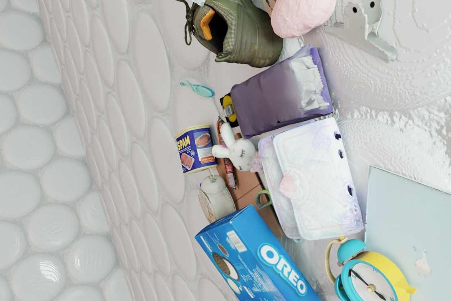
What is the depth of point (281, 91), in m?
0.546
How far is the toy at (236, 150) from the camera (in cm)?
69.5
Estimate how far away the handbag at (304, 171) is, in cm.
54.1
